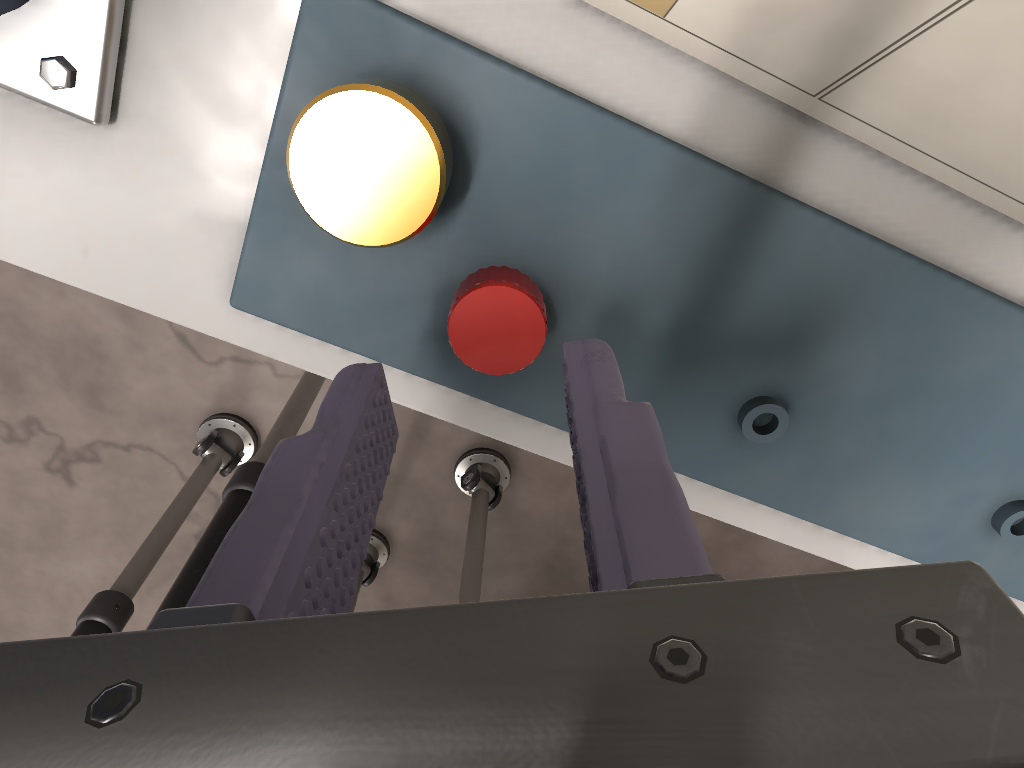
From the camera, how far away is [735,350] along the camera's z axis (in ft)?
0.643

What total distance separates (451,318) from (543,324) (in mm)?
24

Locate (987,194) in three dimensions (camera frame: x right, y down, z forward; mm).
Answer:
(122, -49, 170)

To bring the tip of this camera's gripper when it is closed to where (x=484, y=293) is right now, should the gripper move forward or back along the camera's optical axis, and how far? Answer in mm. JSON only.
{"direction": "forward", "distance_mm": 20}

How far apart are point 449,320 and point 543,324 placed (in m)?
0.025

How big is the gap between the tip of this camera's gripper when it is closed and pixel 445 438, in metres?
0.976

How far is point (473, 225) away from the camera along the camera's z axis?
179 mm

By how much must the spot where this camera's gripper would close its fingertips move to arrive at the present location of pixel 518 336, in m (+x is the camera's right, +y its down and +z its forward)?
(0.010, -0.014, 0.025)

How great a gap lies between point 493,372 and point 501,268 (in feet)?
0.094

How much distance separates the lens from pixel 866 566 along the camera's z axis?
24.2 centimetres

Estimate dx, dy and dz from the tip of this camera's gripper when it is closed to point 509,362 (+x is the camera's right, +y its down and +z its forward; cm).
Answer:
(0.7, -0.7, 2.9)

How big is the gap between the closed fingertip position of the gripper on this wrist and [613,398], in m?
0.041

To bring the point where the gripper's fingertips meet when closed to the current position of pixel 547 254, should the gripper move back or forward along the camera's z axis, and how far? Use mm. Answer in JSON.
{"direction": "forward", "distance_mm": 30}

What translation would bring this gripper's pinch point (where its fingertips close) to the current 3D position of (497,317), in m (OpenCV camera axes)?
(0.004, -0.019, 0.023)

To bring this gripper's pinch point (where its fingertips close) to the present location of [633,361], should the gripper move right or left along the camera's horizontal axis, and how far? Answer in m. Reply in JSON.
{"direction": "right", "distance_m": 0.044}

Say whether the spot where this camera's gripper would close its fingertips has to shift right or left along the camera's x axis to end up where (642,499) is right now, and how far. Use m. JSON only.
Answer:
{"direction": "right", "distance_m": 0.026}

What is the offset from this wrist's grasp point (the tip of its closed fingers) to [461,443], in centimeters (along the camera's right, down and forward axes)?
(-7.7, 9.9, 97.1)

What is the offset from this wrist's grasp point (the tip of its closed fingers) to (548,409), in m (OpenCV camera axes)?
(0.019, 0.007, 0.053)

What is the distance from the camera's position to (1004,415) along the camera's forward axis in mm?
206

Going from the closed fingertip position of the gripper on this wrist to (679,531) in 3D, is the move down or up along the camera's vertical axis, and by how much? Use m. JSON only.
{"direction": "down", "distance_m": 0.018}
